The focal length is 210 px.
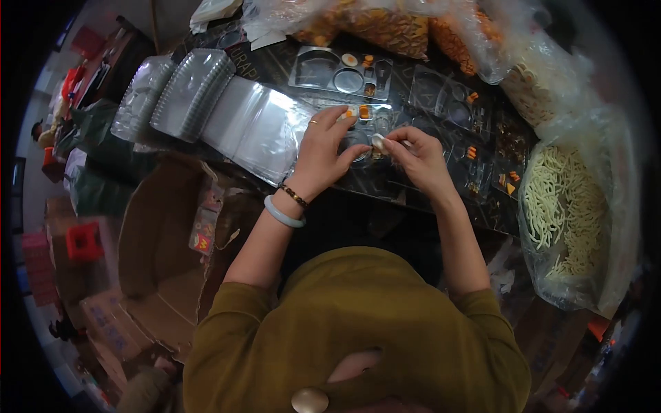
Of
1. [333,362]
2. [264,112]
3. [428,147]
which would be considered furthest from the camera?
[264,112]

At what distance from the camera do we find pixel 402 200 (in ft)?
1.23

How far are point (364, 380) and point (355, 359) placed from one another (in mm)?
25

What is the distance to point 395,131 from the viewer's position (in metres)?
0.28

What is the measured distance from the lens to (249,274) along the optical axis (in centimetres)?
29.3

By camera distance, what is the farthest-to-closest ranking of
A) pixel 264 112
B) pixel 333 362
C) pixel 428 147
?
pixel 264 112, pixel 428 147, pixel 333 362

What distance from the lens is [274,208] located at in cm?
29.3

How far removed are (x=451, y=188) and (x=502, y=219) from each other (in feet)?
0.80

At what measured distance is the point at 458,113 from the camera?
35.9 cm

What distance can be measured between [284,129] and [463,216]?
345 mm

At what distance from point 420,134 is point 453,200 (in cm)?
10.1

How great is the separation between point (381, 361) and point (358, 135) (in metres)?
0.35

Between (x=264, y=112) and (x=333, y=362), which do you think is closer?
(x=333, y=362)

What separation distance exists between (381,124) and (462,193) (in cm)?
21.1

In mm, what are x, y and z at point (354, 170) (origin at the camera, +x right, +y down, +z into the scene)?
(35, -71, 377)

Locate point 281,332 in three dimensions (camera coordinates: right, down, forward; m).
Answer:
(-0.054, 0.125, 0.183)

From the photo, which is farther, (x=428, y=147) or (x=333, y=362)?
(x=428, y=147)

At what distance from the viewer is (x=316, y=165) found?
280 mm

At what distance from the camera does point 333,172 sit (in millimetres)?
290

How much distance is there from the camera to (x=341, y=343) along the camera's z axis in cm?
17.5

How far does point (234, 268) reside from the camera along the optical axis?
29.9 centimetres

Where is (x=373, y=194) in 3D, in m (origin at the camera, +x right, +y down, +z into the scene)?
(0.070, -0.027, 0.378)
